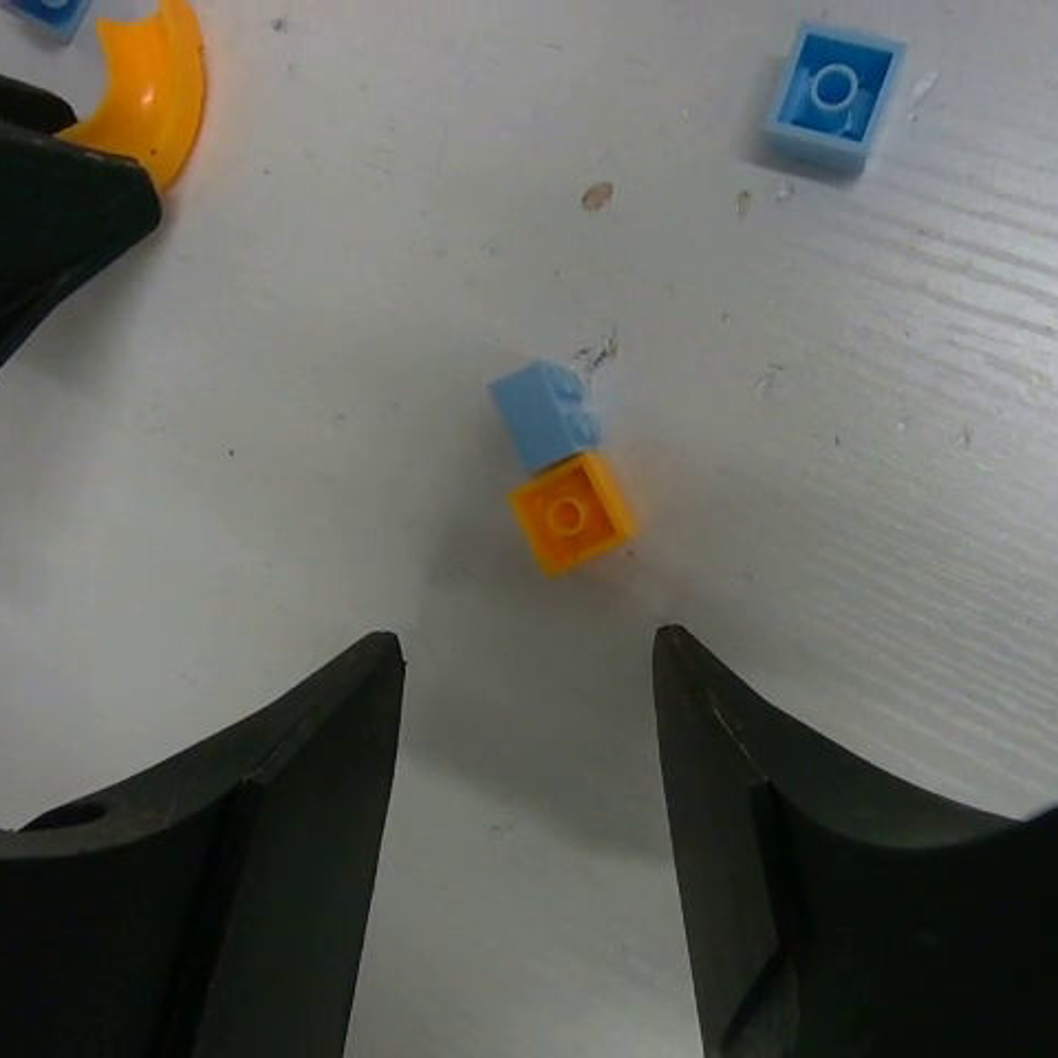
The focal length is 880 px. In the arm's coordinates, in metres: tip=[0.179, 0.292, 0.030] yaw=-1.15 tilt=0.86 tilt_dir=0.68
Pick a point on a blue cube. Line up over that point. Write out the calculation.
Blue cube: at (541, 402)
Spot straight below the gripper: (544, 638)
Gap right in the picture ~ 0.005 m
Gap up in the picture ~ 0.041 m
Picture right, in the arm's axes = (cos(yaw), sin(yaw)) = (cos(-1.15), sin(-1.15)) = (0.408, -0.913)
Picture up, in the arm's axes = (-sin(yaw), cos(yaw)) = (0.913, 0.408)
Move = gap right * picture right + gap up * picture up = 0.005 * (0.408, -0.913) + 0.041 * (0.913, 0.408) = (0.039, 0.012) m
Goal = tip + move = (0.179, 0.292) + (0.039, 0.012) = (0.218, 0.304) m
Distance to move = sqrt(0.039**2 + 0.012**2) = 0.041 m
Lined up before the move (within 0.02 m)? 0.041 >= 0.02, so no
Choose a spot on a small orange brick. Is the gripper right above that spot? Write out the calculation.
Small orange brick: at (576, 516)
Spot straight below the gripper: (544, 638)
Gap right in the picture ~ 0.009 m
Gap up in the picture ~ 0.023 m
Picture right, in the arm's axes = (cos(yaw), sin(yaw)) = (cos(-1.15), sin(-1.15)) = (0.408, -0.913)
Picture up, in the arm's axes = (-sin(yaw), cos(yaw)) = (0.913, 0.408)
Move = gap right * picture right + gap up * picture up = 0.009 * (0.408, -0.913) + 0.023 * (0.913, 0.408) = (0.025, 0.001) m
Goal = tip + move = (0.179, 0.292) + (0.025, 0.001) = (0.204, 0.293) m
Distance to move = sqrt(0.025**2 + 0.001**2) = 0.025 m
Lined up (within 0.02 m)? 0.025 >= 0.02, so no
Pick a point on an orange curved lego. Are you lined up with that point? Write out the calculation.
Orange curved lego: at (148, 111)
Spot straight below the gripper: (544, 638)
Gap right in the picture ~ -0.071 m
Gap up in the picture ~ 0.098 m
Picture right, in the arm's axes = (cos(yaw), sin(yaw)) = (cos(-1.15), sin(-1.15)) = (0.408, -0.913)
Picture up, in the arm's axes = (-sin(yaw), cos(yaw)) = (0.913, 0.408)
Move = gap right * picture right + gap up * picture up = -0.071 * (0.408, -0.913) + 0.098 * (0.913, 0.408) = (0.061, 0.105) m
Goal = tip + move = (0.179, 0.292) + (0.061, 0.105) = (0.240, 0.397) m
Distance to move = sqrt(0.061**2 + 0.105**2) = 0.121 m
Lined up (within 0.02 m)? 0.121 >= 0.02, so no
